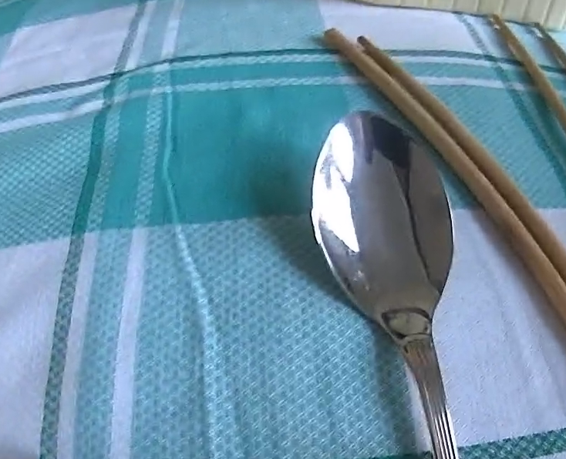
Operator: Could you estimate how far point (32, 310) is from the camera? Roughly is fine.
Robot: That's 131 millimetres.
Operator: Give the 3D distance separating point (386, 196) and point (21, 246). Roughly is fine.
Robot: approx 120 millimetres
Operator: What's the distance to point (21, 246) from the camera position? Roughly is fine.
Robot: The camera is 146 millimetres from point (21, 246).
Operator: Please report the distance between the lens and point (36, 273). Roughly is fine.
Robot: It's roughly 140 millimetres from the lens.
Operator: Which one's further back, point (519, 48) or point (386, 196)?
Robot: Point (519, 48), it's more distant.
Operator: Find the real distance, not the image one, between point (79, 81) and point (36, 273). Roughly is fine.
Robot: Just about 108 millimetres.
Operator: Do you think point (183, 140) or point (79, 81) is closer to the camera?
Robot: Point (183, 140) is nearer.
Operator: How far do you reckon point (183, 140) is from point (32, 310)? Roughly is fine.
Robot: Somewhere around 81 millimetres.
